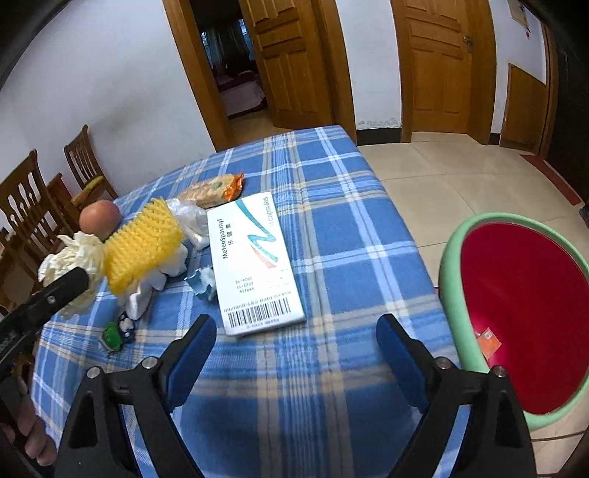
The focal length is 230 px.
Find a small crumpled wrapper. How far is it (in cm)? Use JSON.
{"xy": [203, 281], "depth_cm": 15.5}
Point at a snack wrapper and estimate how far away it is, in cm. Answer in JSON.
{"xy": [215, 188], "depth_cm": 22.7}
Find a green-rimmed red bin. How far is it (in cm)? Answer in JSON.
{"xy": [453, 265], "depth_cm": 15.0}
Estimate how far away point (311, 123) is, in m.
1.659
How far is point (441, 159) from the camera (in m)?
1.190
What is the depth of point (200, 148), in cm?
137.7
